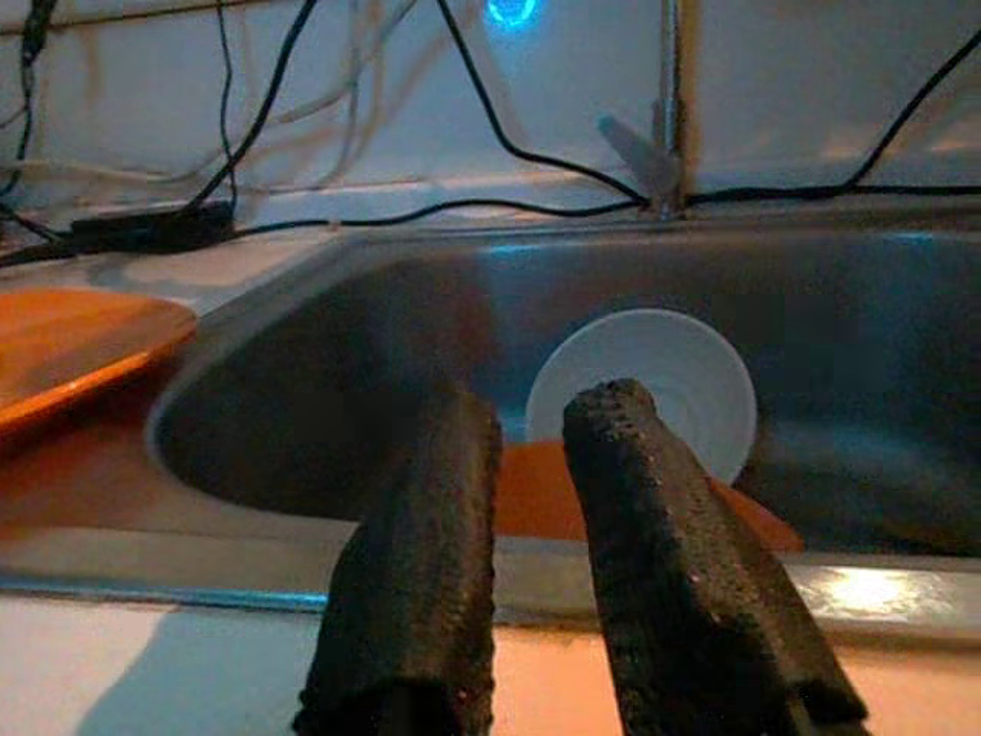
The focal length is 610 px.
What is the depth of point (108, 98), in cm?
58.8
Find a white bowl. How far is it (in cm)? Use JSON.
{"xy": [696, 376], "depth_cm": 44.4}
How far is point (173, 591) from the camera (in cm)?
15.0
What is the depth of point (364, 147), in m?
0.57
